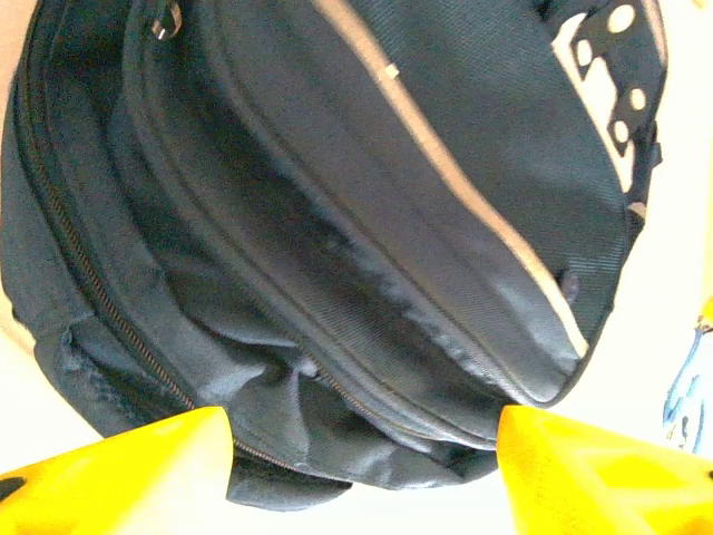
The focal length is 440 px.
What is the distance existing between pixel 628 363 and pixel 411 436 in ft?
1.425

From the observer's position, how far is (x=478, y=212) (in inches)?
6.74

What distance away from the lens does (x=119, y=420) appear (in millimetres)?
153

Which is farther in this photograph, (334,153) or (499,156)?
(499,156)

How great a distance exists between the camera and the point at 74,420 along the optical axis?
0.198m

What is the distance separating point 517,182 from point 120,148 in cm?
16.5

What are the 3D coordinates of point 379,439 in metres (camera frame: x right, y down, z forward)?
(0.009, 0.072, 0.179)

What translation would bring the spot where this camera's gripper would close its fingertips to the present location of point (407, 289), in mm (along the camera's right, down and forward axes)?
(16, -26, 61)

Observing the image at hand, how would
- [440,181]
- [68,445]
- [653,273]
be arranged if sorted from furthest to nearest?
[653,273], [68,445], [440,181]

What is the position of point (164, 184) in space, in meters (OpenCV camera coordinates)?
(-0.055, -0.023, 0.124)

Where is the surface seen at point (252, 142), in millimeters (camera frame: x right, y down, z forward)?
(-31, -36, 127)

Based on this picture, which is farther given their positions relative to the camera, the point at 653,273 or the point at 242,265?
the point at 653,273

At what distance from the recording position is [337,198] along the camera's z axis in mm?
137

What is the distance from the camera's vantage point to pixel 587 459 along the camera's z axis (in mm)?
69

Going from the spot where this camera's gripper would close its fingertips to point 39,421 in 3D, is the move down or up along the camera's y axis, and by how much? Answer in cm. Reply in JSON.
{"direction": "down", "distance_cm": 3.4}

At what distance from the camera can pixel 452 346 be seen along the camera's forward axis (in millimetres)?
172

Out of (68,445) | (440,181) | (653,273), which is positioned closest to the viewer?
(440,181)

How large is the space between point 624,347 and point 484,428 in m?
0.398

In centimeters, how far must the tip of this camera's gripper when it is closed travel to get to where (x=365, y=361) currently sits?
5.9

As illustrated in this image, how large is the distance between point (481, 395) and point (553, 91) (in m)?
0.155

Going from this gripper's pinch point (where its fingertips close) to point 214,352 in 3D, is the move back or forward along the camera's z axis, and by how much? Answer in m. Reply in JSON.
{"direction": "forward", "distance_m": 0.053}

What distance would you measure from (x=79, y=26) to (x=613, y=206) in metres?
0.263

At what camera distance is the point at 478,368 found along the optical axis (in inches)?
7.09

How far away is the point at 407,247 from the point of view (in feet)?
0.499

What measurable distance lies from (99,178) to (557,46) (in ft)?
0.810

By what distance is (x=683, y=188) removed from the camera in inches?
22.54

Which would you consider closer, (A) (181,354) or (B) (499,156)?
(A) (181,354)
